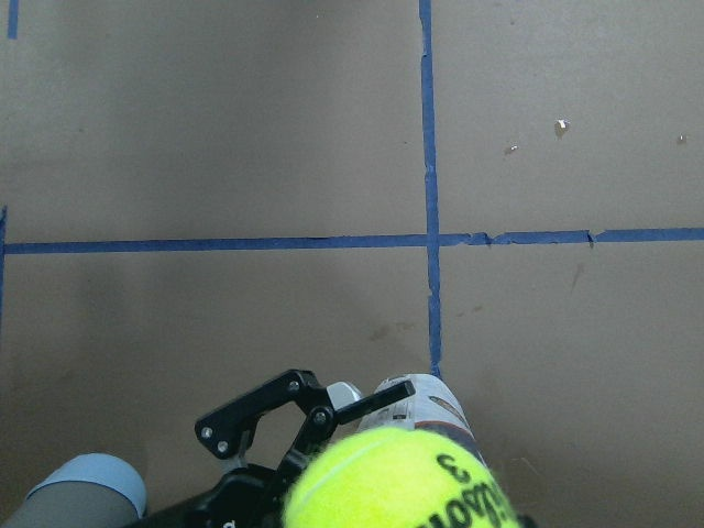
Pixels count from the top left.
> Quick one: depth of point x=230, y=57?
46.2 centimeters.
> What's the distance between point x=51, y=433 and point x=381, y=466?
44.0 centimeters.
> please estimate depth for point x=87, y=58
47.9 centimeters.
